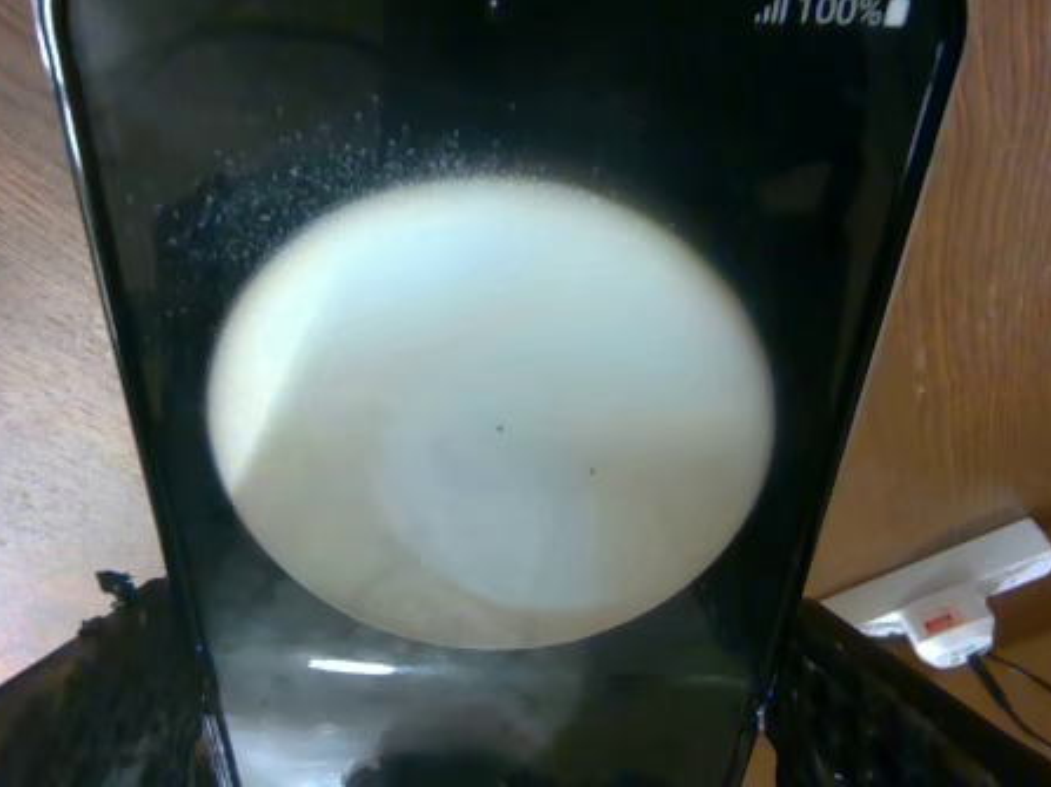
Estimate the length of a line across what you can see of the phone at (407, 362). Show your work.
Physical size ≈ 7.0 cm
Edges: (118, 362), (866, 362)
Size in pixels = 866 − 118 = 748 px
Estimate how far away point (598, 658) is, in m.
0.087
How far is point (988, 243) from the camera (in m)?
0.265
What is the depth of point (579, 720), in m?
0.092
